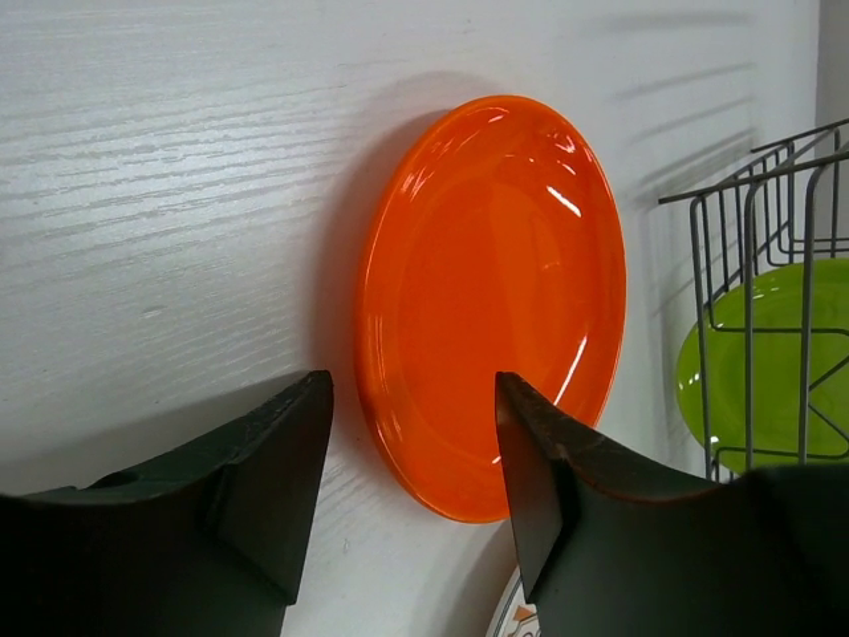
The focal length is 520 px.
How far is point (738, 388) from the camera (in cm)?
30.8
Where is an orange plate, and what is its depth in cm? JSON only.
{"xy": [490, 305], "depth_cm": 19.5}
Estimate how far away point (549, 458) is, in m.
0.083
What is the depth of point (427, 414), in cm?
17.7
